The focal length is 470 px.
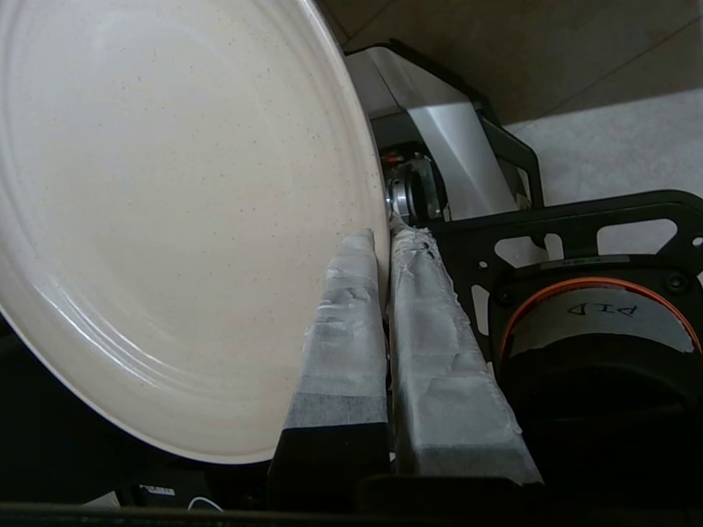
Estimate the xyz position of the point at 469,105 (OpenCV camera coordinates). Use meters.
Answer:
(0.159, -0.215, 0.643)

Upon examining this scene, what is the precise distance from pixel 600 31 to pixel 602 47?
24 mm

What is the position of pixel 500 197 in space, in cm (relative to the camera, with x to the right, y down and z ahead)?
(21.1, -9.3, 67.5)

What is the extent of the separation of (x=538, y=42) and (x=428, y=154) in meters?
0.303

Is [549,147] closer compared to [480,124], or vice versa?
[480,124]

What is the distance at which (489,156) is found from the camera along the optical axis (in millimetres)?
656

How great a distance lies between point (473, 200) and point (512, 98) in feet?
0.896

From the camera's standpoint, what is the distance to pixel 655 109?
75.1cm

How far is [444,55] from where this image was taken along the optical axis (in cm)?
82.6

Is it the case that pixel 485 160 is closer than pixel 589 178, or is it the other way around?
pixel 485 160

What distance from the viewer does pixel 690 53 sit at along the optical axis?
699 mm

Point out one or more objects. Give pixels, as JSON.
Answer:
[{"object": "dish", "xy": [151, 205]}]

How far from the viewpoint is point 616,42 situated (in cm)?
72.8

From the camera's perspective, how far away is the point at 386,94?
634 millimetres

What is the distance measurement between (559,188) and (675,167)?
0.178 m

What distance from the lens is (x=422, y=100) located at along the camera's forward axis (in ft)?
2.062

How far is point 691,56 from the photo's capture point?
700 millimetres
